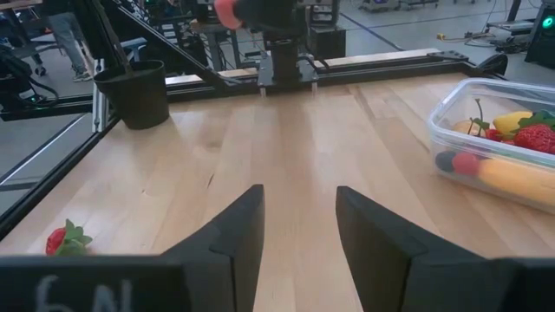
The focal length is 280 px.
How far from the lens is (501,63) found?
0.529 metres

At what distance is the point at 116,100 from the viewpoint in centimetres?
48.3

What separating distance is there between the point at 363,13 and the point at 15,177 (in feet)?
17.756

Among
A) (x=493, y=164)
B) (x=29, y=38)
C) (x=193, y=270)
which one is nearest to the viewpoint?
(x=193, y=270)

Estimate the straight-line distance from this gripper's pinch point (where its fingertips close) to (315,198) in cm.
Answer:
21.8

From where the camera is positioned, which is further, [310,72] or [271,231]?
[310,72]

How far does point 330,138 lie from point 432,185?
0.157 meters

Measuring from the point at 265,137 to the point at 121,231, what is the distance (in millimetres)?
237

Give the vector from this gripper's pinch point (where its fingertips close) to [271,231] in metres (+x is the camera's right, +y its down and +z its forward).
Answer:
(-0.015, 0.061, 0.180)

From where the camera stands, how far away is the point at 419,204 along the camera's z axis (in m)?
0.295

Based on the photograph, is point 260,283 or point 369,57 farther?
point 369,57

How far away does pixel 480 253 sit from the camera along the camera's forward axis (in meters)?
0.241

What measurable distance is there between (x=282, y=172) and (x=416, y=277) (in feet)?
1.041

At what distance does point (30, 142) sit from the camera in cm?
248.8

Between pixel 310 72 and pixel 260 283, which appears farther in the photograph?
pixel 310 72

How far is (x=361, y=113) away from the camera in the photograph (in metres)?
0.480

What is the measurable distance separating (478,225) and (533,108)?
19.7 cm

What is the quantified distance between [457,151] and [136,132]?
50.8 cm

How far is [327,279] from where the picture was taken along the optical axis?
0.239 m

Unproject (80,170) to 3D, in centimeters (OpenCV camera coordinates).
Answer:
(-30.4, 2.5, 43.1)

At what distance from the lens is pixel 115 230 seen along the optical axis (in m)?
0.315

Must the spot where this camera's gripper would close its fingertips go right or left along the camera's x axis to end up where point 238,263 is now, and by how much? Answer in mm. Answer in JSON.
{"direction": "left", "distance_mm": 19}

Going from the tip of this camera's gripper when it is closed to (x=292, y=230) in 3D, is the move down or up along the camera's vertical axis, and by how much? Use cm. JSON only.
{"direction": "down", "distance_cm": 5.9}

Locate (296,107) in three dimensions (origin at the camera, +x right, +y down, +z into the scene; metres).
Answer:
(0.038, -0.090, 0.534)

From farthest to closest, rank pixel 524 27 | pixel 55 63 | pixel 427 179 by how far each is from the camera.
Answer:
1. pixel 55 63
2. pixel 524 27
3. pixel 427 179

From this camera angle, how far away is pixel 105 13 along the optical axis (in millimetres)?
465

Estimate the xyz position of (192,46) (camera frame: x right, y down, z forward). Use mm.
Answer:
(-568, -728, 1885)
